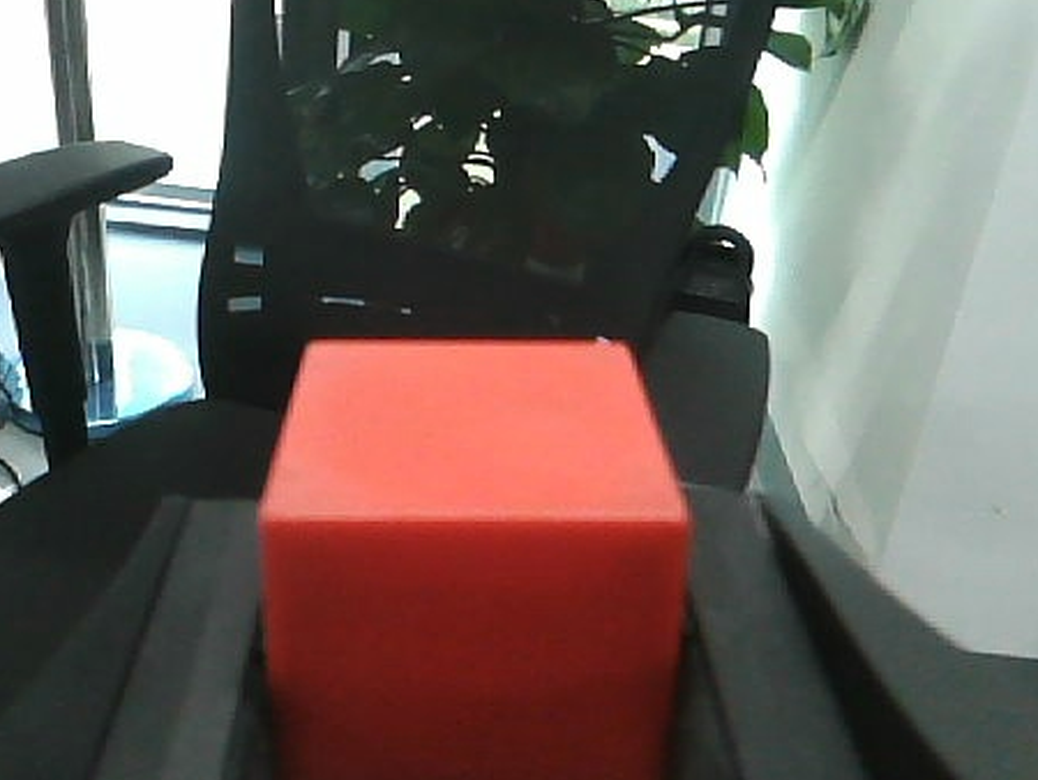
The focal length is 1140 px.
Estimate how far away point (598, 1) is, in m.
0.96
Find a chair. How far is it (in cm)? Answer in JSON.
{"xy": [480, 93], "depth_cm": 100.0}
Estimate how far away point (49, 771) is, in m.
0.07
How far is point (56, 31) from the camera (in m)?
1.62
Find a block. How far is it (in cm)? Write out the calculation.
Location: (476, 580)
Edge pixels: (264, 593), (686, 593)
Span in the image = 686 − 264 = 422 px
Physical span ≈ 3.2 cm
Depth = focal length × physical span / span in the image = 1140 × 3.2 / 422 = 8.6 cm
